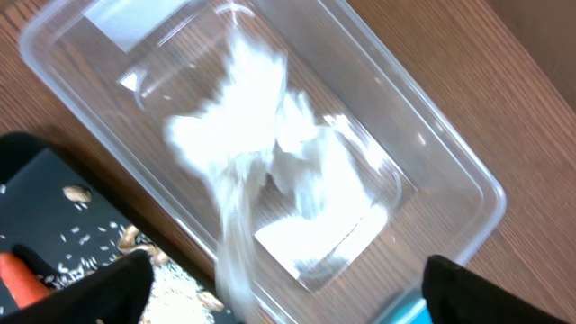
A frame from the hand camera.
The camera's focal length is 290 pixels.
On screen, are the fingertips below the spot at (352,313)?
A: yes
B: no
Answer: B
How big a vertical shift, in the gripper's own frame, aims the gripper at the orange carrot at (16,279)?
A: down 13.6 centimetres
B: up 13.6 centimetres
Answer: A
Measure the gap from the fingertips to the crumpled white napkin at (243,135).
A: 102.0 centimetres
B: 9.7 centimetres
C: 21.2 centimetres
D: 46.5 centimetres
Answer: C
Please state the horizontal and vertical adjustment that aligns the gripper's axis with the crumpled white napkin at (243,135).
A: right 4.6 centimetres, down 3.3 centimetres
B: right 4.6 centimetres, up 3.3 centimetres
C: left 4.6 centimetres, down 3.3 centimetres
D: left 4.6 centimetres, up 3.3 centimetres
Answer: C
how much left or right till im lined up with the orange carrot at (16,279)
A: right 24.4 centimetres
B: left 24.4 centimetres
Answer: B
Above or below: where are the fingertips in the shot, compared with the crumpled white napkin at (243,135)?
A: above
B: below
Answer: B
